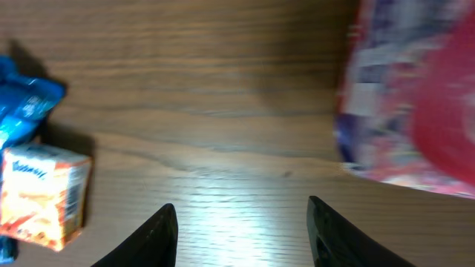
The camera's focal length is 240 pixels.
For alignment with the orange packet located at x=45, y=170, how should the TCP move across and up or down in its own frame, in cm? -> Left: 13.4 centimetres and down: 2.4 centimetres.
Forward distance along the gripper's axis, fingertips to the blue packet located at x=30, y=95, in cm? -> Roughly 10.1 centimetres.
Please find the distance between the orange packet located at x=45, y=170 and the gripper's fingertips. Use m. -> Roughly 0.153 metres.
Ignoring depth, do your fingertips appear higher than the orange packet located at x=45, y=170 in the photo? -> No.
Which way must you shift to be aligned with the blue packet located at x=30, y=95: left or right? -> Left.
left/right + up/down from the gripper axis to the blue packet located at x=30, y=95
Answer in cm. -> Left: 15.4 centimetres and up: 2.2 centimetres.
